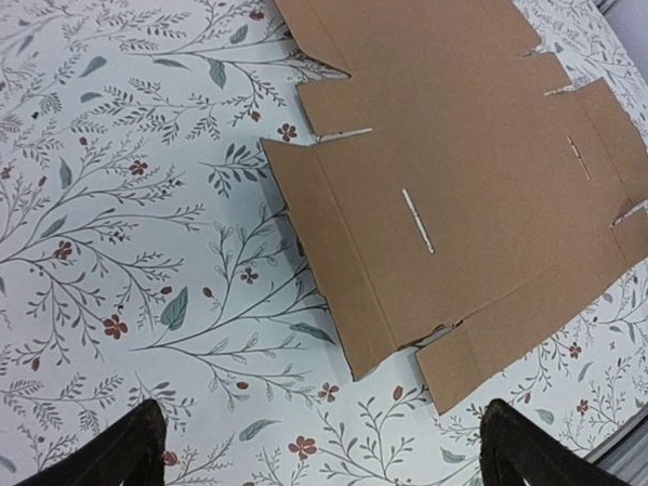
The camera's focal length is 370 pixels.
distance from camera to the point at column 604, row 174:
37 cm.
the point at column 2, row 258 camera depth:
23 cm.
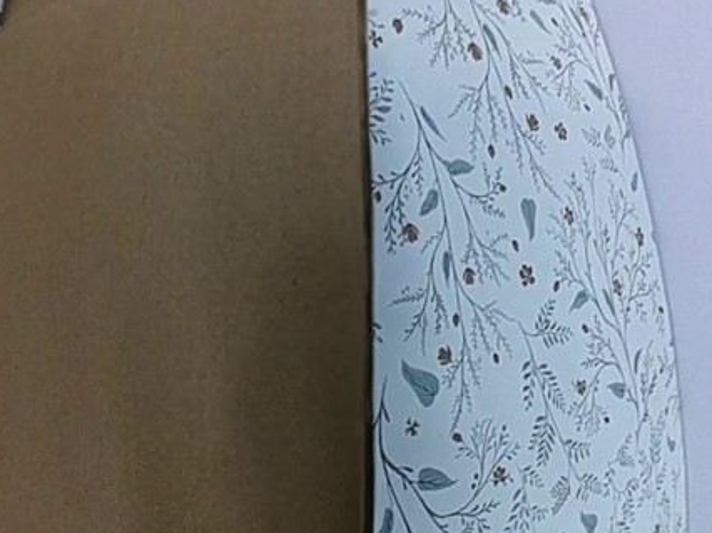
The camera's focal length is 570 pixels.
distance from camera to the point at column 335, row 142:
13 cm.
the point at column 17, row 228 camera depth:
18 cm.
